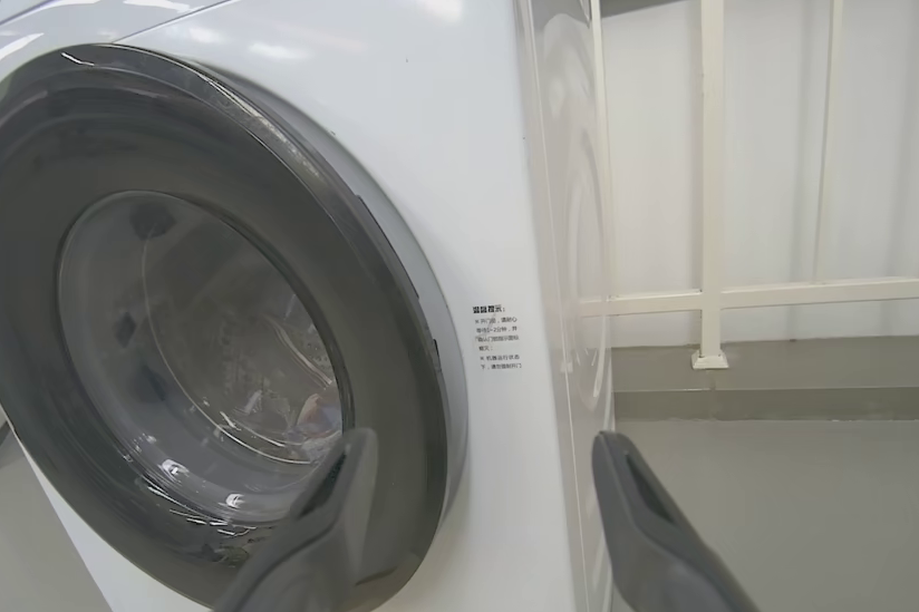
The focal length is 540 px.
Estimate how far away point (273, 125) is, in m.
0.30
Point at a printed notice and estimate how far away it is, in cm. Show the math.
Pixel: (495, 324)
Edges: (494, 305), (500, 370)
Apparent size = √((500 - 494)² + (370 - 305)²) = 65 px
Physical size ≈ 4.5 cm
Distance from the camera = focal length × physical size / apparent size = 540 × 4.5 / 65 = 37.4 cm
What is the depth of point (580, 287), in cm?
47.4
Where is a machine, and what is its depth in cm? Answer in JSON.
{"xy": [242, 157], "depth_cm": 31.9}
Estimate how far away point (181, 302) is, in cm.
51.4
